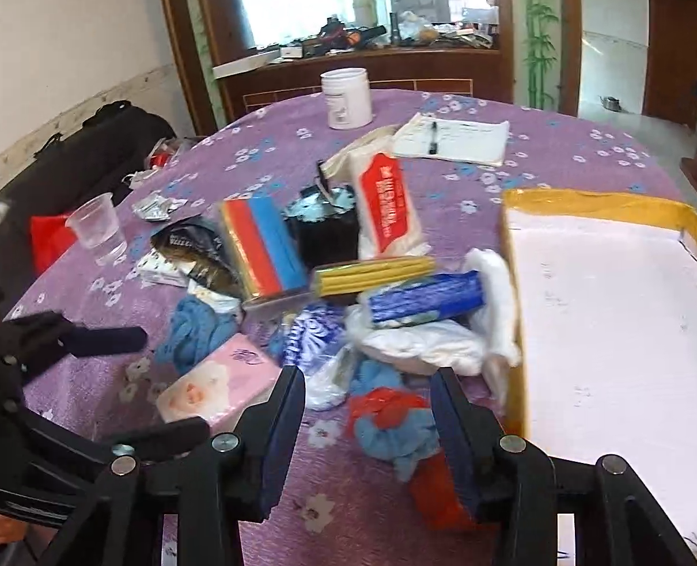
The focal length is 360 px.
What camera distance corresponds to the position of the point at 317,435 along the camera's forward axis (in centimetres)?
19.5

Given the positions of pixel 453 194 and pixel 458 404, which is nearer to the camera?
pixel 458 404

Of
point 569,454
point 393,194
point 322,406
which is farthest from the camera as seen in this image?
point 393,194

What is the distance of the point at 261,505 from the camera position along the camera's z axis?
0.065 m

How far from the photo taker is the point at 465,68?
1.025 m

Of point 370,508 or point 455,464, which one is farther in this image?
point 370,508

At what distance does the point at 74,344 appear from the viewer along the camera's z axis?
162mm

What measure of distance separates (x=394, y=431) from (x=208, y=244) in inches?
8.44

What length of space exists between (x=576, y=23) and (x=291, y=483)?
56.00 inches

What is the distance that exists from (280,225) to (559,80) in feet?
4.478

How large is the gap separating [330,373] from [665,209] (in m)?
0.360

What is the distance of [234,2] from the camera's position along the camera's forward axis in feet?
4.173

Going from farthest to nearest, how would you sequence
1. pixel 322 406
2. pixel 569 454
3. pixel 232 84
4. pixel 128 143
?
pixel 232 84, pixel 128 143, pixel 322 406, pixel 569 454

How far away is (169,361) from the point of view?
25.4cm

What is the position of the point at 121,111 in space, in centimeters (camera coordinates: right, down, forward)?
(-104.7, -77.8, 123.5)

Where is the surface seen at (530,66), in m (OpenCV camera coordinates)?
(0.689, -0.836, 1.040)

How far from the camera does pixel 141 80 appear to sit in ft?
4.588

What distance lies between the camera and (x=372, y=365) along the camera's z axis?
0.667 ft

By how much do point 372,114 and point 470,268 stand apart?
1.784 feet

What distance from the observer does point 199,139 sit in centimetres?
140.8

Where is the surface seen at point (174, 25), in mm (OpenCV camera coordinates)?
(-880, -1266, 1243)

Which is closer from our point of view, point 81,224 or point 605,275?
point 605,275

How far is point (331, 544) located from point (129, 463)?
4.85 inches
